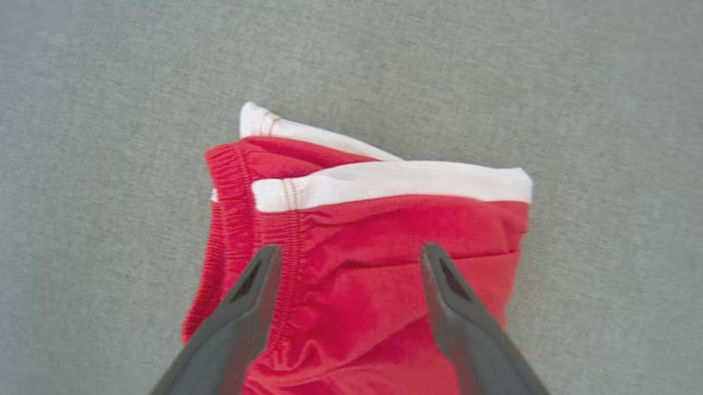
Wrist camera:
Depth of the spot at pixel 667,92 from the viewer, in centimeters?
18.6cm
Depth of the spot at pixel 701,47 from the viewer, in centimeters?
18.9cm
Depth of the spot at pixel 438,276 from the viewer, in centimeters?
8.9cm
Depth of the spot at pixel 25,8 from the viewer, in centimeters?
21.5cm
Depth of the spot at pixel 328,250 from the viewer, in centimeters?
15.3cm
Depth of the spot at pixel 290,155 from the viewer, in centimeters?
16.8cm
